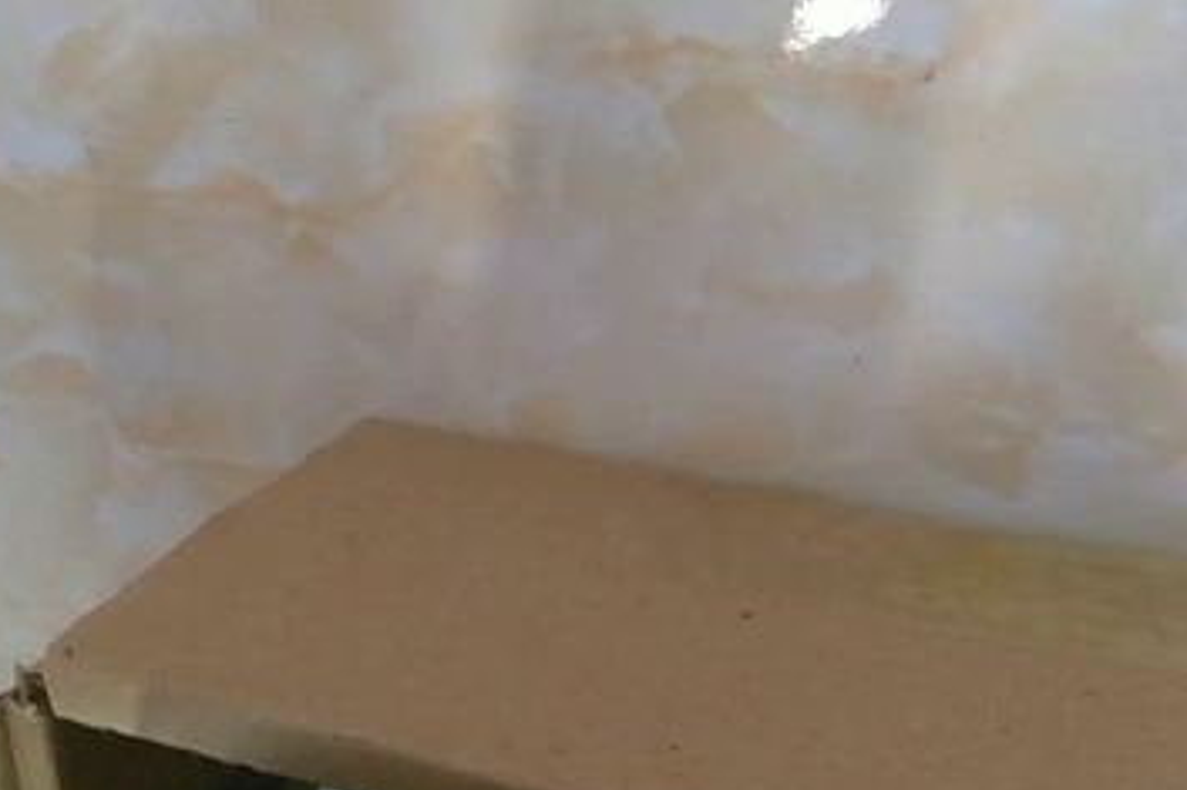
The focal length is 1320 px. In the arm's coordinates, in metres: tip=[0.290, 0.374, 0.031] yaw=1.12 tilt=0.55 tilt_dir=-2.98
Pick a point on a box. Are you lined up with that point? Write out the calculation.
Box: pixel (1094, 778)
Spot straight below the gripper: (506, 686)
Offset right in the image ≈ 0.059 m
Offset up in the image ≈ 0.027 m (measured in the arm's xy plane; from this camera angle, the point appears below the landing spot)
Image right, in the arm's axes = (cos(yaw), sin(yaw)) = (cos(1.12), sin(1.12)) = (0.436, 0.900)
Image up, in the arm's axes = (-sin(yaw), cos(yaw)) = (-0.900, 0.436)
Move = offset right × image right + offset up × image up = 0.059 × (0.436, 0.900) + 0.027 × (-0.900, 0.436) = (0.001, 0.065) m
Target = tip + move = (0.290, 0.374) + (0.001, 0.065) = (0.291, 0.439) m
Distance to move = √(0.001² + 0.065²) = 0.065 m
Lined up (within 0.02 m)? 0.065 ≥ 0.02, so no
